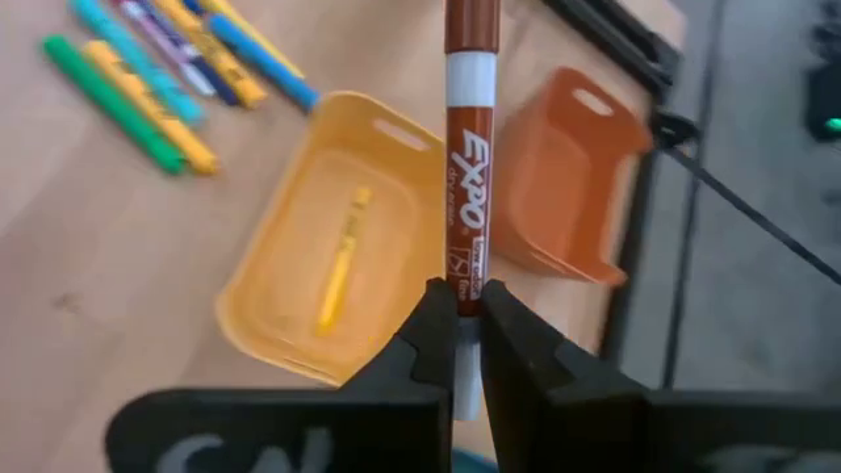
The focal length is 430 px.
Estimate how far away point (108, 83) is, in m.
0.31
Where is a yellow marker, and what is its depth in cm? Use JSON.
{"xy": [103, 57], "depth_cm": 30.9}
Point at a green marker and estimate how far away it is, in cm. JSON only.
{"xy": [59, 50], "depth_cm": 30.1}
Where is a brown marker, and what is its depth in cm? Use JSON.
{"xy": [471, 45], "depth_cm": 8.5}
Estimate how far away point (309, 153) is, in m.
0.35
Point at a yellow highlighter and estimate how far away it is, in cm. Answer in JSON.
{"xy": [337, 284], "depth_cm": 36.0}
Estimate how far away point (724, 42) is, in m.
2.36
